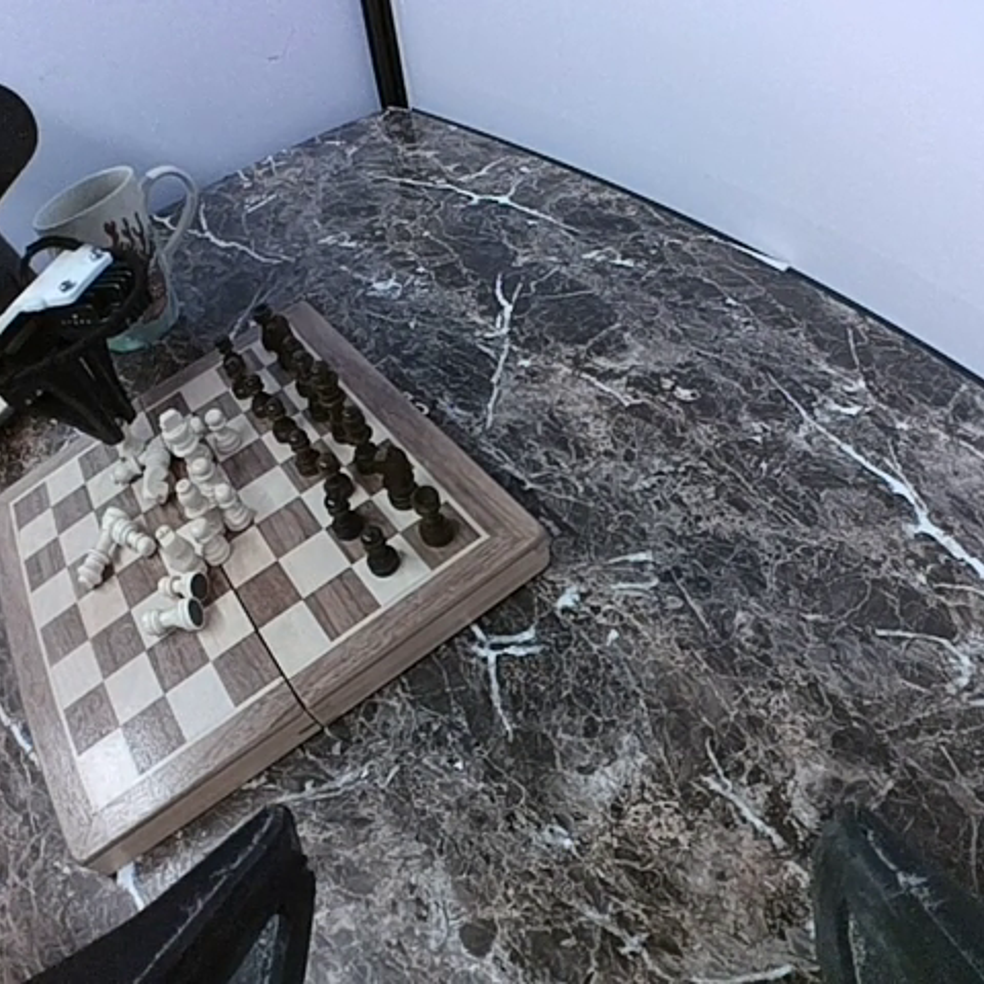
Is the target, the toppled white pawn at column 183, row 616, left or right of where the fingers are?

Left

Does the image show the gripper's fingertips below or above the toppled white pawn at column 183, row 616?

Below

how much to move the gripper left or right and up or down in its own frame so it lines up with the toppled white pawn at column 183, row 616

18.6 centimeters left / 10.0 centimeters down

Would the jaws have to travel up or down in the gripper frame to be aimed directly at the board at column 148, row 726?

Down

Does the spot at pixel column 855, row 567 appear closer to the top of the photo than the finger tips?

Yes

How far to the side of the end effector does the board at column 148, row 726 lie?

19.9 centimeters left

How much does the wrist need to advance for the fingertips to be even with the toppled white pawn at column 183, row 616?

19.0 centimeters

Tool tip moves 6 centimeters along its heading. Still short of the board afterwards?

Yes

